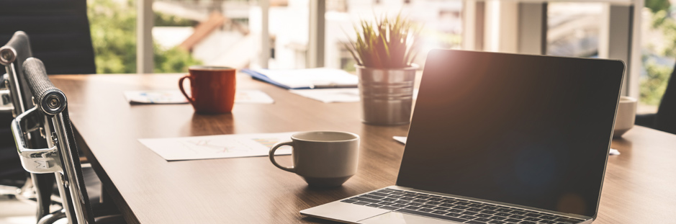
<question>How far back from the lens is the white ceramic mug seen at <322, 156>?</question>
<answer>1.43 m.</answer>
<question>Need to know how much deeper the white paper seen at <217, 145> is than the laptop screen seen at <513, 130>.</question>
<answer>0.29 m.</answer>
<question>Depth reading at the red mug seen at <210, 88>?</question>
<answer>2.06 m.</answer>
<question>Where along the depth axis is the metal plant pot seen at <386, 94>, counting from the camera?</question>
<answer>1.97 m.</answer>
